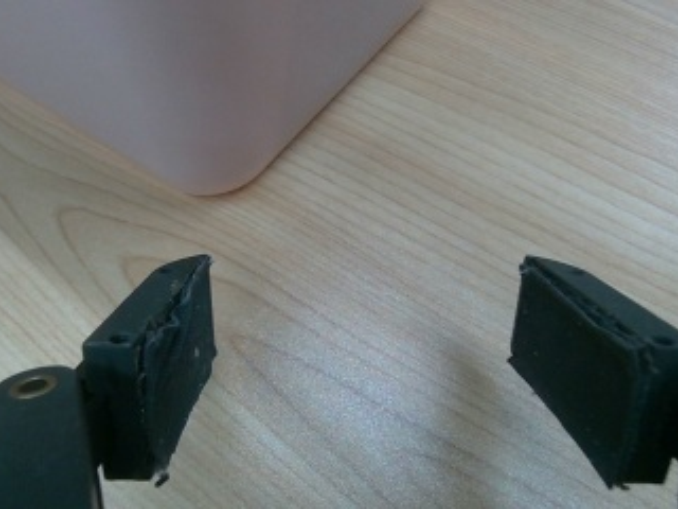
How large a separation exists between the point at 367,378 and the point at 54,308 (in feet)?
0.287

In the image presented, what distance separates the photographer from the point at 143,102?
11.2 cm

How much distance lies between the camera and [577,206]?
0.484ft

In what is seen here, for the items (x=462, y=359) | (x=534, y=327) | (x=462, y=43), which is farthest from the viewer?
(x=462, y=43)

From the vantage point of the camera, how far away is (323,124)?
0.526 feet

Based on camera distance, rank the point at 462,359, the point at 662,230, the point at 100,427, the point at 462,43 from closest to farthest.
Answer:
the point at 100,427, the point at 462,359, the point at 662,230, the point at 462,43

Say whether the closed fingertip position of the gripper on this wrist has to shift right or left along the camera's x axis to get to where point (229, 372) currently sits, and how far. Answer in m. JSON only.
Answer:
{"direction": "left", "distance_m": 0.033}

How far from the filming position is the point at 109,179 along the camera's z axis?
0.145m

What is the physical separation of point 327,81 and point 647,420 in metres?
0.127

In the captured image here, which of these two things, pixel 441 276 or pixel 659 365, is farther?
pixel 441 276

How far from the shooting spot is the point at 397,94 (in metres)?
0.169

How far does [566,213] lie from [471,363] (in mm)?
61

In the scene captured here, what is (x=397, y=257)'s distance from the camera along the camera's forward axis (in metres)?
0.136

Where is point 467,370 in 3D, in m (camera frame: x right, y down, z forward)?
(0.033, 0.030, 0.121)

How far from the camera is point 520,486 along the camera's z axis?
0.108 metres

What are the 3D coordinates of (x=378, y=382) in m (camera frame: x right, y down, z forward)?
(0.010, 0.033, 0.118)

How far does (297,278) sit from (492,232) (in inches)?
2.40

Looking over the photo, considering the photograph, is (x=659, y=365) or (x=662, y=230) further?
(x=662, y=230)

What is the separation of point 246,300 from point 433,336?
52 mm

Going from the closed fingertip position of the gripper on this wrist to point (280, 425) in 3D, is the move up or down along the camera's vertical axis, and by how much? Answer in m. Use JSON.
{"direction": "down", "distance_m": 0.035}

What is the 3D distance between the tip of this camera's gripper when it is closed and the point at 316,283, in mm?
22

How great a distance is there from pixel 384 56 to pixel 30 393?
16.3cm

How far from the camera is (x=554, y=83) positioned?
175mm

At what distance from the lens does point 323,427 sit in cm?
11.2

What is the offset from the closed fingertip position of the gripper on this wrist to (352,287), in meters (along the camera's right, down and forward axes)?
(-0.001, 0.003, 0.018)

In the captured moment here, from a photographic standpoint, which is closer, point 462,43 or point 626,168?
point 626,168

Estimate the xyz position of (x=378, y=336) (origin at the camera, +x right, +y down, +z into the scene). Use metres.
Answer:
(0.010, 0.022, 0.124)
